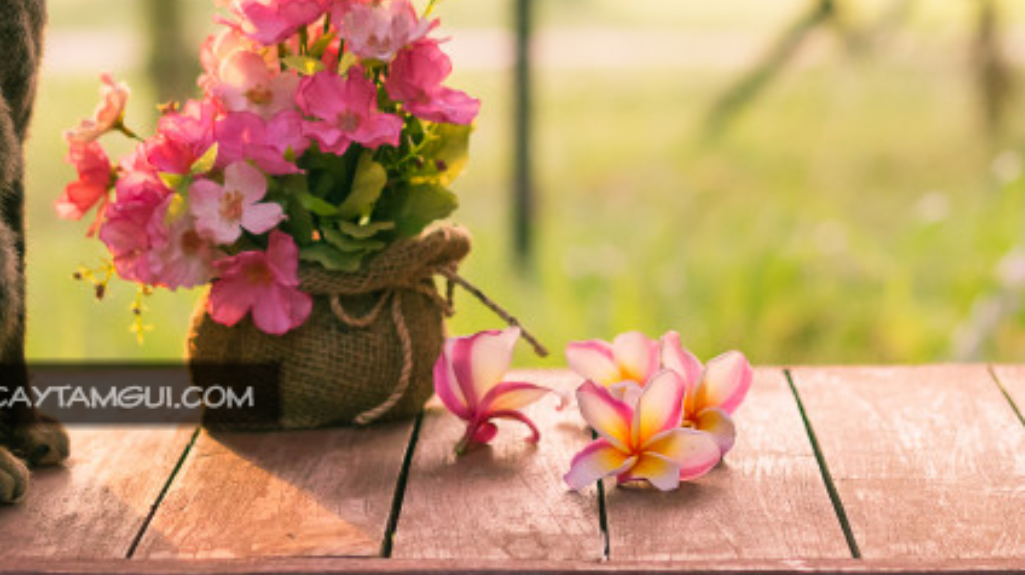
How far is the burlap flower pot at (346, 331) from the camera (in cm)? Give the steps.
Opposite edges: (186, 343), (467, 256)
Actual size ~ 38.2 cm
Size in the image = sqrt((467 - 186)**2 + (343 - 256)**2) = 294 px
Focal length ~ 1910 px
Distance from the camera = focal length * actual size / size in the image = 1910 * 38.2 / 294 = 248.2 cm
